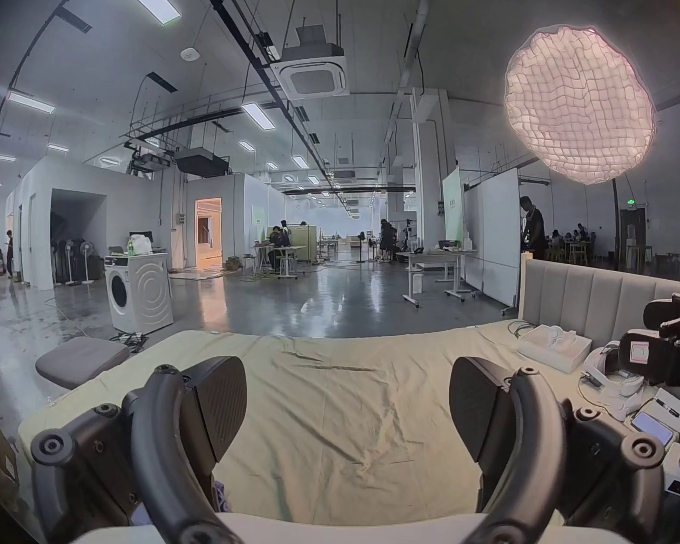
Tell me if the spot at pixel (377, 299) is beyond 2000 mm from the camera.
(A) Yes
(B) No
A
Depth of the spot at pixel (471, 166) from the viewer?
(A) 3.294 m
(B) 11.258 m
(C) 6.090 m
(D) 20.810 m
C
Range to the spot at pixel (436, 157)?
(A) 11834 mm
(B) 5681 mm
B
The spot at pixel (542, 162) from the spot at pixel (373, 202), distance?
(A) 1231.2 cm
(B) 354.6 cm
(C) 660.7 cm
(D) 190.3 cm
C
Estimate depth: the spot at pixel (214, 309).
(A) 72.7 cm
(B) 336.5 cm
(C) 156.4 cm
B
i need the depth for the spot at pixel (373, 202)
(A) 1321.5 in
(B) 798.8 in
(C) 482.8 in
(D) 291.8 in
D
